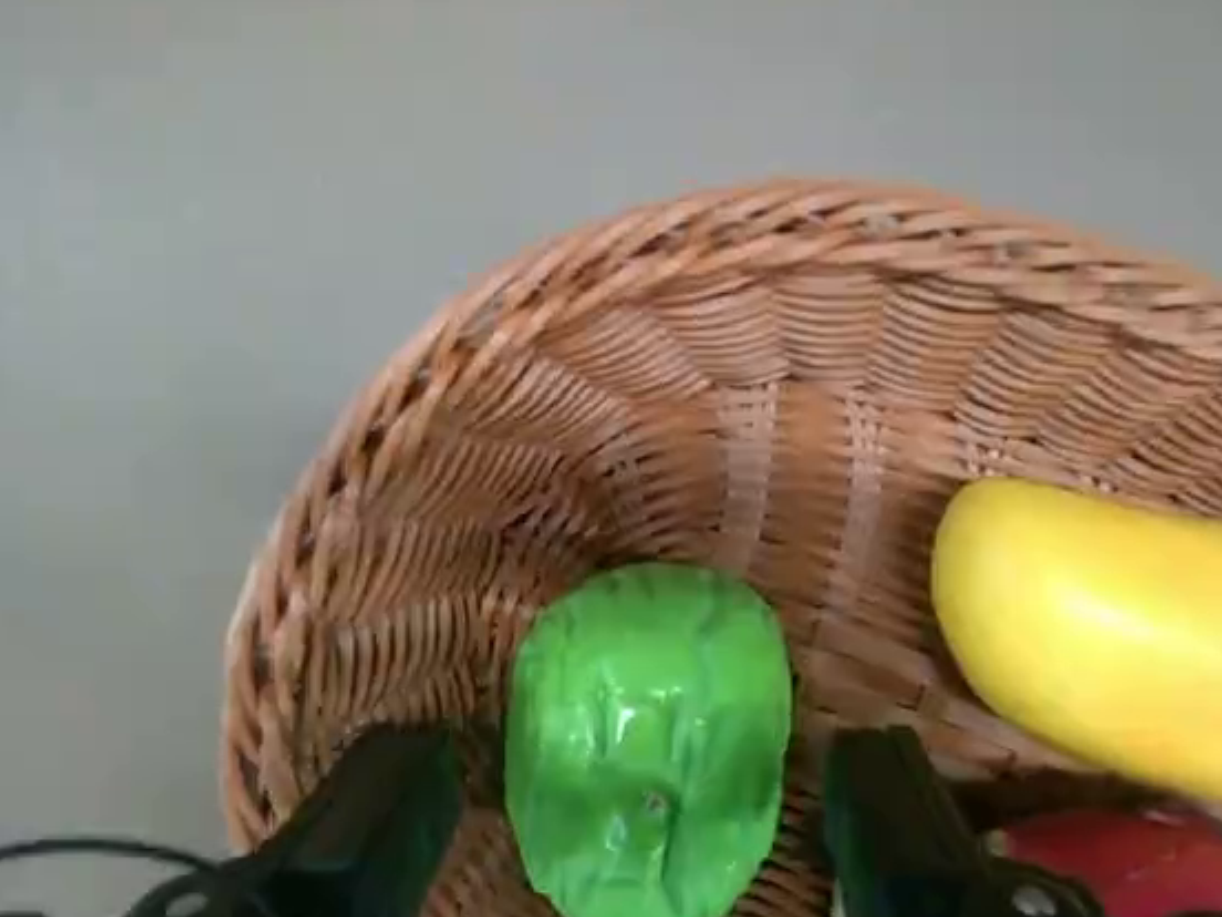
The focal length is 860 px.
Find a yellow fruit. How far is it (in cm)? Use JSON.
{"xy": [1176, 647], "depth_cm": 17.8}
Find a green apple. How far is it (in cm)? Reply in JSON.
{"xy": [647, 749], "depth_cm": 16.1}
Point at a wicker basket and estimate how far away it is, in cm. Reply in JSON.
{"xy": [842, 244], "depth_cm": 17.0}
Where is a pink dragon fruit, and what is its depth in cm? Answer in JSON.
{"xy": [1176, 878], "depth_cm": 17.2}
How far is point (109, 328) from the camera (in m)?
0.236
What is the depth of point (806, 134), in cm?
23.9
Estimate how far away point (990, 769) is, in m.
0.229
